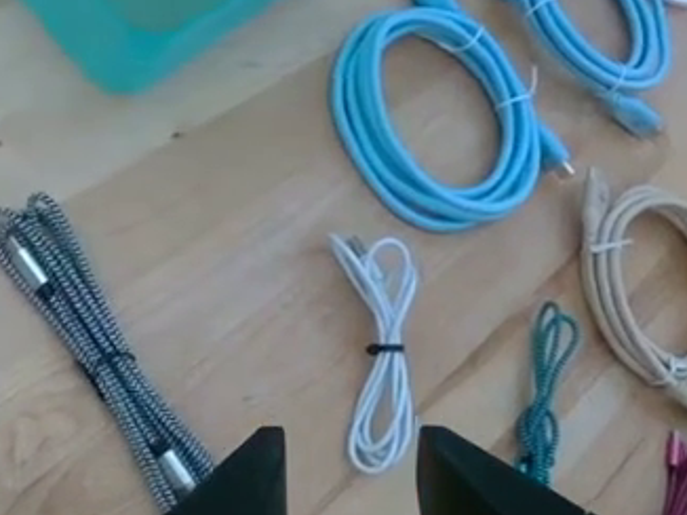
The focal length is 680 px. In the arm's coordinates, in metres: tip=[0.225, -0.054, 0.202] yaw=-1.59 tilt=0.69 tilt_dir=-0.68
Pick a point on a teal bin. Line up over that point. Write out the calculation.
Teal bin: at (138, 3)
Going straight down, the gripper lands at: (89, 452)
Gap right in the picture ~ 0.013 m
Gap up in the picture ~ 0.225 m
Picture right, in the arm's axes = (cos(yaw), sin(yaw)) = (cos(-1.59), sin(-1.59)) = (-0.019, -1.000)
Picture up, in the arm's axes = (-sin(yaw), cos(yaw)) = (1.000, -0.019)
Move = gap right * picture right + gap up * picture up = 0.013 * (-0.019, -1.000) + 0.225 * (1.000, -0.019) = (0.225, -0.017) m
New position = tip + move = (0.225, -0.054) + (0.225, -0.017) = (0.450, -0.071) m
Distance to move = sqrt(0.225**2 + (-0.017)**2) = 0.226 m
Lined up before the move (within 0.02 m)? 0.226 >= 0.02, so no
